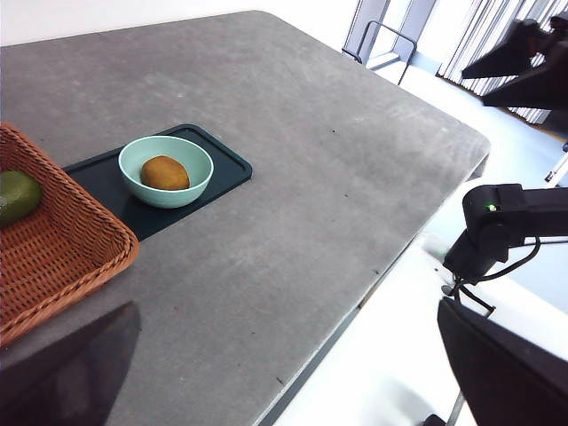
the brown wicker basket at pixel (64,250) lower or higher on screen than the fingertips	Higher
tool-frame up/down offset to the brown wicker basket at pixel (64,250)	Down: 0.13 m
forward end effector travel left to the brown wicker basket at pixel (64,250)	0.31 m
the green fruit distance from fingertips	0.45 m
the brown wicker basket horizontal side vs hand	Left
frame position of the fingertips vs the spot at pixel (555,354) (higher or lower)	Higher
